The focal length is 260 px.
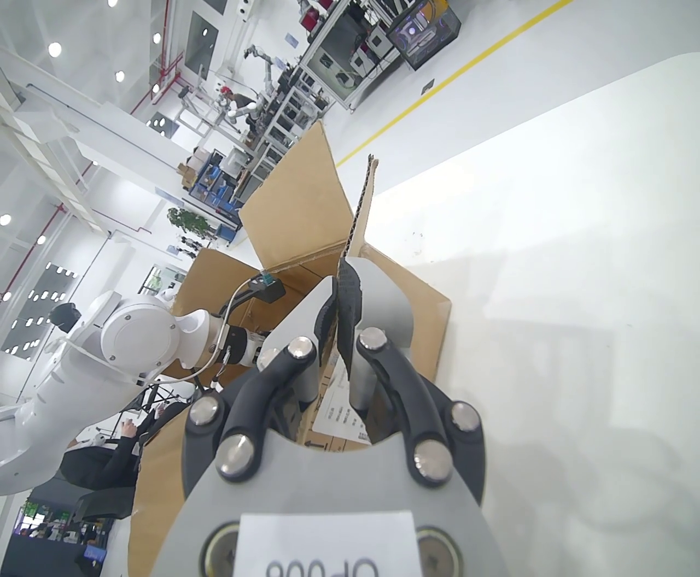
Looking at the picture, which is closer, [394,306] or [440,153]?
[394,306]

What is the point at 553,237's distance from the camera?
263mm

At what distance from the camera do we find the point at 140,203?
6336 mm

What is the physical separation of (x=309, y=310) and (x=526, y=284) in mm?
264

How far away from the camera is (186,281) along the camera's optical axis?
40.9cm

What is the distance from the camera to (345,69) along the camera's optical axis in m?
3.15

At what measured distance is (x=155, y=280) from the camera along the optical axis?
6457 millimetres

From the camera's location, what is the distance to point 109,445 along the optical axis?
4.949 feet

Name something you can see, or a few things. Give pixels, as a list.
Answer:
- cardboard box (290, 218)

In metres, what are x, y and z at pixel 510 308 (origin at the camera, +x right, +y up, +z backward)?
(0.180, -0.032, -0.271)

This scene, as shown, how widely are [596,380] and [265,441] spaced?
259 millimetres

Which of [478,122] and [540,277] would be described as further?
[478,122]

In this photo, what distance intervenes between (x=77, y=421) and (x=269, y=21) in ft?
22.01

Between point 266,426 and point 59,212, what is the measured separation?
30.772 feet

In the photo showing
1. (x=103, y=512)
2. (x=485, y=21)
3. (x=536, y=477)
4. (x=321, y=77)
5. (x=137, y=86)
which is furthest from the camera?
(x=137, y=86)

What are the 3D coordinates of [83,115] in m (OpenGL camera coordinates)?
(-4.808, 3.074, -4.524)

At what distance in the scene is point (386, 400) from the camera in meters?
0.08

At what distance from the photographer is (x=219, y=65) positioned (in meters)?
5.54
